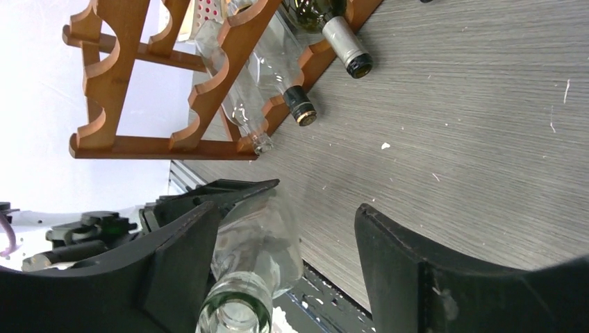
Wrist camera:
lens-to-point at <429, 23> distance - 0.291 metres
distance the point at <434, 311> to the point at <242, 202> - 0.216 metres
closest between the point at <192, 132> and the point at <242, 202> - the point at <242, 202>
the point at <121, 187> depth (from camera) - 0.804 metres
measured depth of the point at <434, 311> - 0.070 metres
